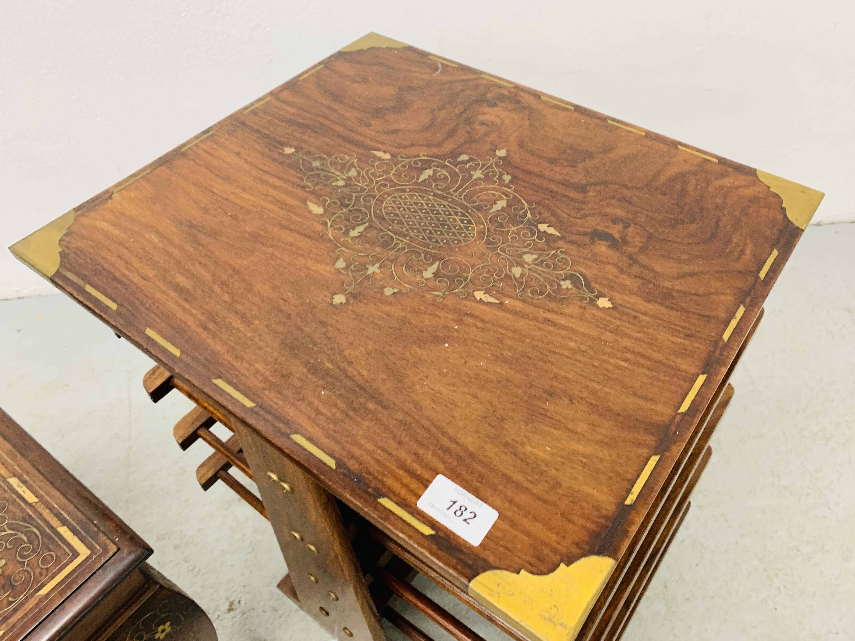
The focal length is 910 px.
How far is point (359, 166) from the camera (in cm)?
76.6
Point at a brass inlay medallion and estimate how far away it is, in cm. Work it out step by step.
Position in the image: (437, 229)
Edge pixels: (283, 149), (606, 298)
Apparent span = sqrt((606 - 283)^2 + (298 - 149)^2) = 356 px
True span ≈ 28.0 cm
Depth = focal length * true span / apparent span = 910 * 28.0 / 356 = 71.6 cm
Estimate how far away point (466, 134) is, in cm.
79.0
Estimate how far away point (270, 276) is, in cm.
68.2
